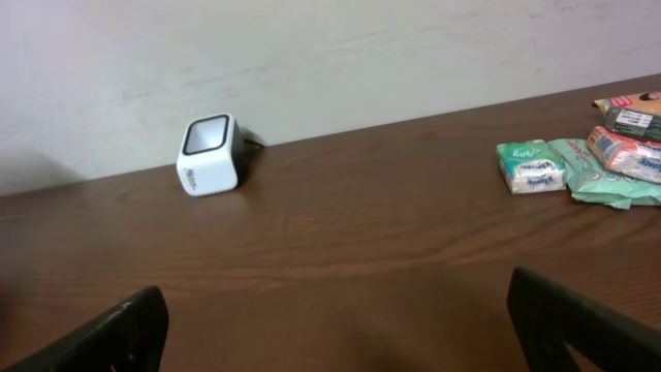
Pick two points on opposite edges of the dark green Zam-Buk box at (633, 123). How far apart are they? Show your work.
Physical span ≈ 2.6 cm
Edges: (630, 136), (636, 111)
Apparent span = √((636 - 630)² + (136 - 111)²) = 26 px
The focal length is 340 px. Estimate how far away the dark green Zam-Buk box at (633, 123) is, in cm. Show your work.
Depth = focal length · physical span / apparent span = 340 · 2.6 / 26 = 34.0 cm
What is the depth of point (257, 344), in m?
0.281
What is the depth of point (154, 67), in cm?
54.0
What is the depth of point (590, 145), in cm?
35.7
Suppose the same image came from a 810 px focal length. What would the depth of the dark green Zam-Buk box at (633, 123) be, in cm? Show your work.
Depth = focal length · physical span / apparent span = 810 · 2.6 / 26 = 81.0 cm
